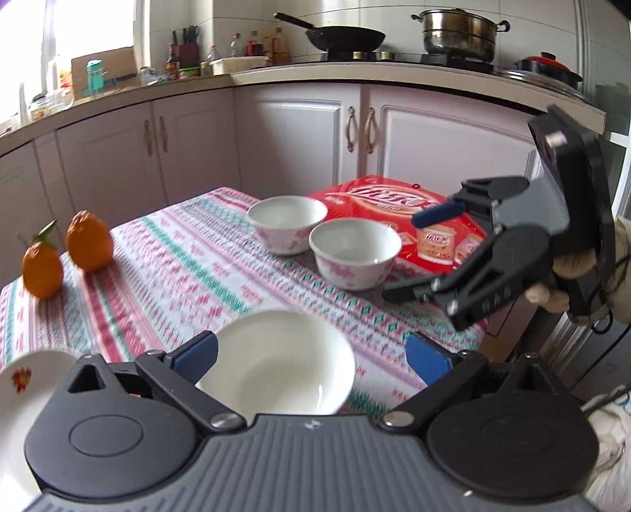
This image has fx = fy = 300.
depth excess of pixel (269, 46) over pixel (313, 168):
248mm.
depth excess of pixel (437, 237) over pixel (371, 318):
182mm.
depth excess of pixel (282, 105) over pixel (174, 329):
669mm.
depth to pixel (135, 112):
815mm.
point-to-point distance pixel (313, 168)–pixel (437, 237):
636mm.
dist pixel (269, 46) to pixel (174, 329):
1587mm.
